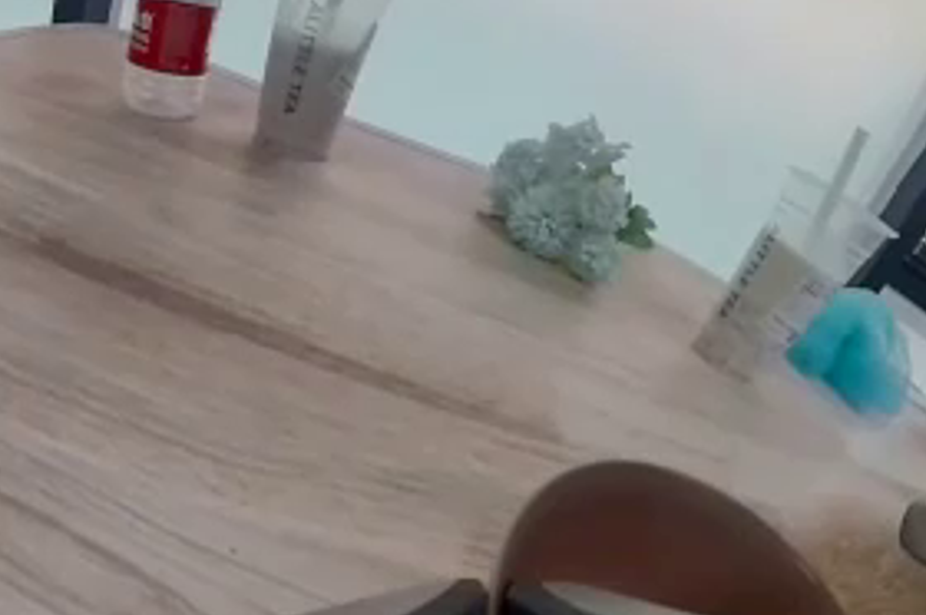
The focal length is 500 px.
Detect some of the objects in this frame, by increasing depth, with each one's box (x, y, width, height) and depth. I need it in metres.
clear plastic cup: [694, 169, 199, 208]; 0.314 m
pale green flower: [486, 119, 166, 162]; 0.371 m
blue object: [787, 288, 122, 129]; 0.450 m

